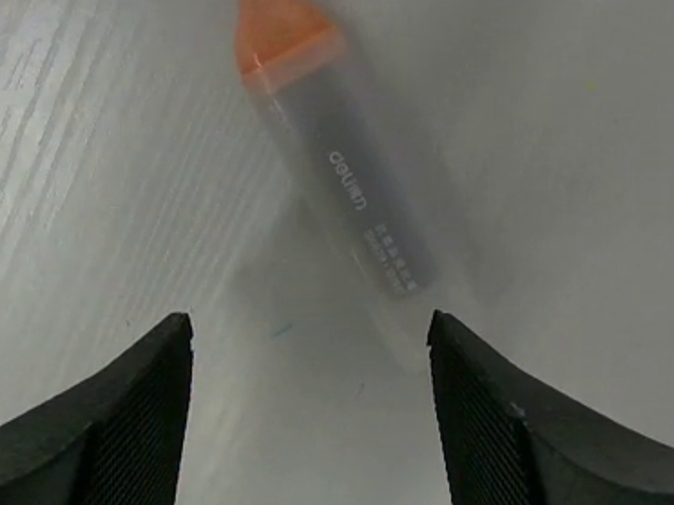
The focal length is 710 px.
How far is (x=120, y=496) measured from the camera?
0.096m

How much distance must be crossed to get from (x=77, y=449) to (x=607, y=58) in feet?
0.462

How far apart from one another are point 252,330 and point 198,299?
1.6cm

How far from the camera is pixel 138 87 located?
15.9cm

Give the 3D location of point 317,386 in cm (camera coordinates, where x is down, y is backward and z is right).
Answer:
(3.4, -18.2, -0.5)

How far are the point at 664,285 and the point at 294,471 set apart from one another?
106mm

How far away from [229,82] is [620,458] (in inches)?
4.55

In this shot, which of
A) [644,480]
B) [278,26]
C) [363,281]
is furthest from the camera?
[363,281]

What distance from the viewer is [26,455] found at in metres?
0.079

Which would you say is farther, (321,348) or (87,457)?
(321,348)

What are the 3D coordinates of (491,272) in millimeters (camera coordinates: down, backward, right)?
(5, -176, 38)

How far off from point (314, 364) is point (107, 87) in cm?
8.3

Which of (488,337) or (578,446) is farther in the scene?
(488,337)

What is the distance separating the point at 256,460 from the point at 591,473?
0.128 m

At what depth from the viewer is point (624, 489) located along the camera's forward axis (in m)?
0.063

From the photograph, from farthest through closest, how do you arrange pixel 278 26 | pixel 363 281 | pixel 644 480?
pixel 363 281 → pixel 278 26 → pixel 644 480

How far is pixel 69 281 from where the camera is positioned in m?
0.171

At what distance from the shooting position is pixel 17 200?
0.539 ft

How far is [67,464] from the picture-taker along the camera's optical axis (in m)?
0.077

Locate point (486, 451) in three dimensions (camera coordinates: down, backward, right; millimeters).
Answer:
(29, -104, 22)

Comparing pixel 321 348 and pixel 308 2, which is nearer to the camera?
pixel 308 2

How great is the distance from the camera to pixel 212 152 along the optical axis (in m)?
0.164

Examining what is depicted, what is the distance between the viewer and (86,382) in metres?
0.107
